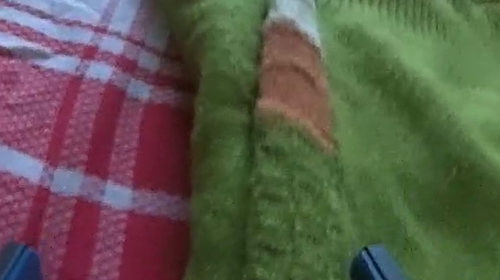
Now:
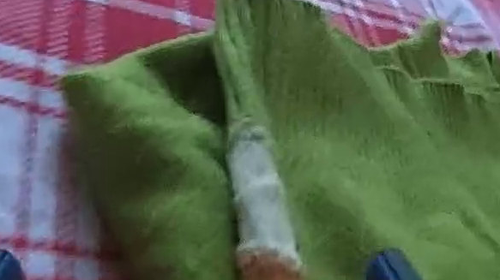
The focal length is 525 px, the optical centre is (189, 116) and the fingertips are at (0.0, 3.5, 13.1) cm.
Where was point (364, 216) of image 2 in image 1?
[404, 61]
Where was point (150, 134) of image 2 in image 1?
out of view
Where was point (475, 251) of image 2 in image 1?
out of view
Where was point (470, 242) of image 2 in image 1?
out of view
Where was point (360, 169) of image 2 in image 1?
[405, 35]
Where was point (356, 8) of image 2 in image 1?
out of view
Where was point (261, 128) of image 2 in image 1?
out of view
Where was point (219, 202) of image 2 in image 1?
out of view
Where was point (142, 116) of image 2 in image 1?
out of view
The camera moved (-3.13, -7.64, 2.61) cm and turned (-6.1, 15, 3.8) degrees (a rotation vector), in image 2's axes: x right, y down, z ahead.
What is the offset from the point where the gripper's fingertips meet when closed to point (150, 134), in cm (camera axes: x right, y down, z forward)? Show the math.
Same point in image 1: out of view, so can't triangulate
Depth by eye ≈ 14.0 cm
Right of the camera = (x - centre x) * depth / focal length = (150 - 189) * 14.0 / 525 = -1.0 cm
Down from the camera = (y - centre y) * depth / focal length = (134 - 116) * 14.0 / 525 = 0.5 cm
Offset = (right, down, depth) - fingertips = (-1.0, 0.5, 14.0) - (0.0, 3.5, 13.1) = (-1.0, -3.0, 0.9) cm
Would the fingertips close on that exact spot? no
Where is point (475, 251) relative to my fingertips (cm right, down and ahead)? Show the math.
Same point in image 1: out of view, so can't triangulate
Depth by eye ≈ 18.0 cm
Right of the camera ≈ 11.3 cm
Down from the camera ≈ 5.3 cm
Offset = (right, down, depth) - fingertips = (11.3, 5.3, 18.0) - (0.0, 3.5, 13.1) = (11.3, 1.8, 4.9) cm
Would the fingertips close on that exact spot? no
